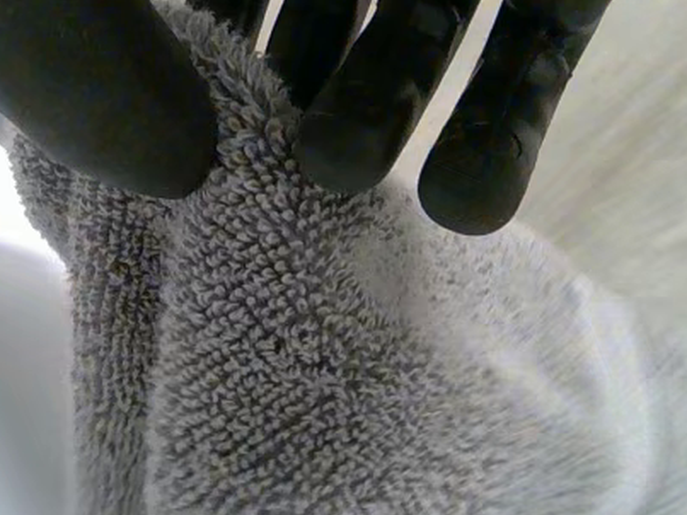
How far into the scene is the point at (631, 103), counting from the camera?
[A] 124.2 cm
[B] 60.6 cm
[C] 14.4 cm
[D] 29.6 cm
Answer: B
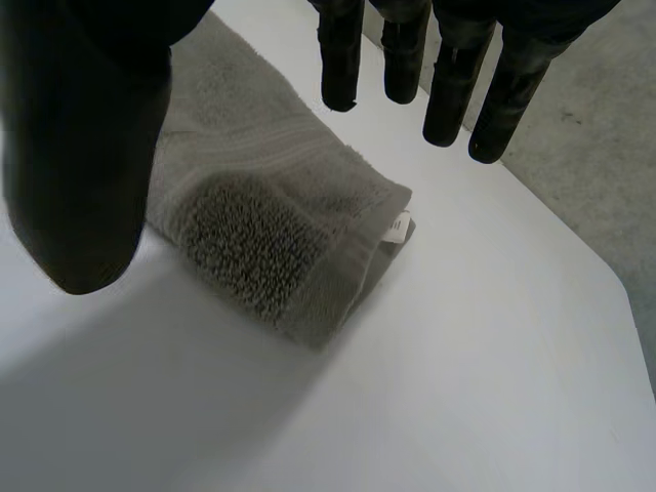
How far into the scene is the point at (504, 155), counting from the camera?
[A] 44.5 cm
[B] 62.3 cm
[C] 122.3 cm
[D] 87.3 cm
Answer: B
